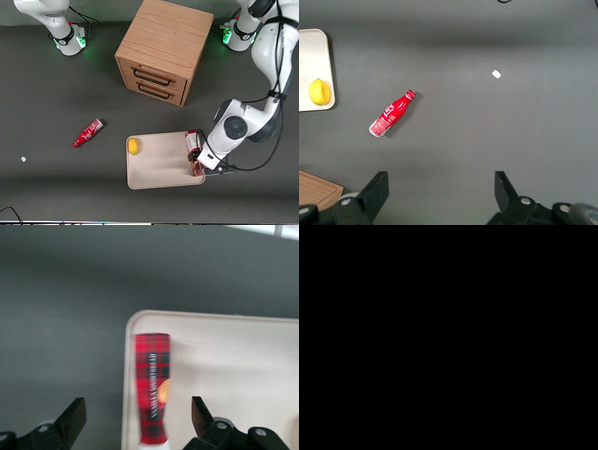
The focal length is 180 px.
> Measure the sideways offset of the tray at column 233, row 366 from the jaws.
16 cm to the right
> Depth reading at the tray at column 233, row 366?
31 cm
